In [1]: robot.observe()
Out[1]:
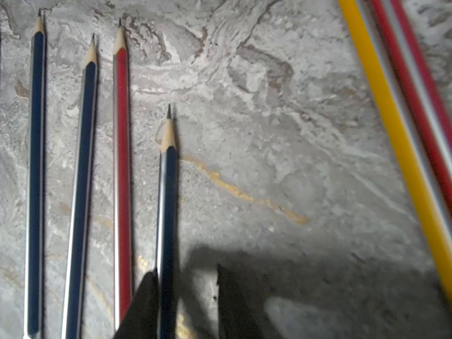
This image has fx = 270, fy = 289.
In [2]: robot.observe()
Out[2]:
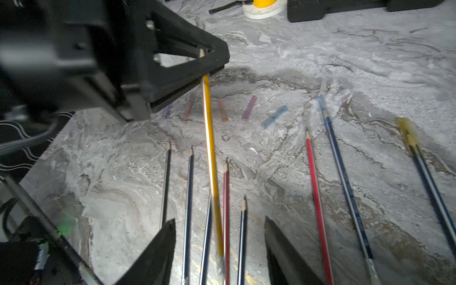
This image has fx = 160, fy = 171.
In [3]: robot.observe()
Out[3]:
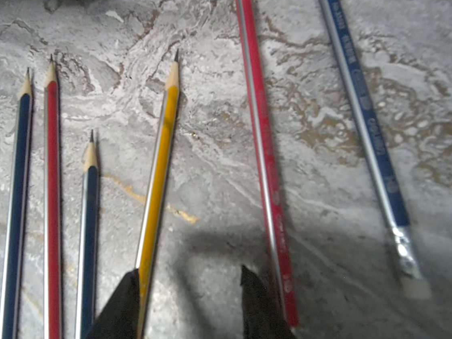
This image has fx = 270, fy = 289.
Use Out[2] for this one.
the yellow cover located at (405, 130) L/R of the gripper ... Right.
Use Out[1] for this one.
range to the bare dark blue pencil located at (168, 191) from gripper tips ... 3.4 centimetres.
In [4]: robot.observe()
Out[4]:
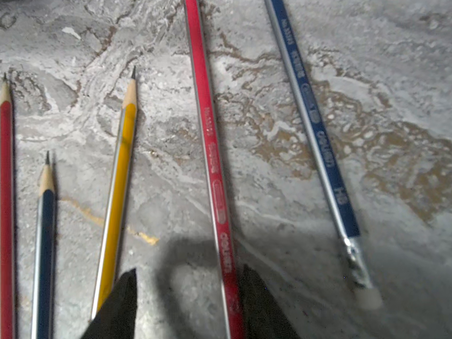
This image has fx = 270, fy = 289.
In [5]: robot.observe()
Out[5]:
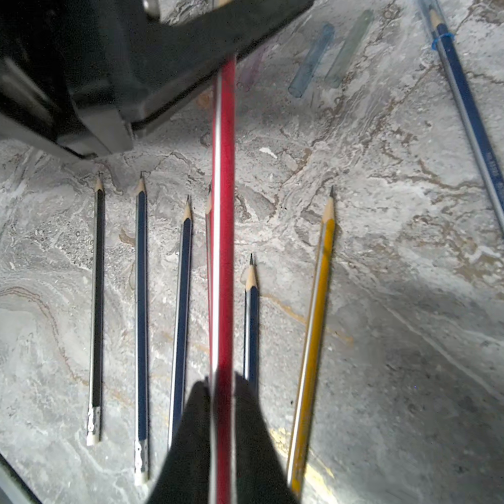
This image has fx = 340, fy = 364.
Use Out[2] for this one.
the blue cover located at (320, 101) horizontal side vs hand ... Right.
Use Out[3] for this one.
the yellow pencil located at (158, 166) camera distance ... 12.4 centimetres.
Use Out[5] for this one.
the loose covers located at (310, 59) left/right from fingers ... Right 5.4 centimetres.
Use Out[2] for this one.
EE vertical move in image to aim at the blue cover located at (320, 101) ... Up.
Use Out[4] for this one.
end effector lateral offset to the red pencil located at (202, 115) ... Right 0.4 centimetres.
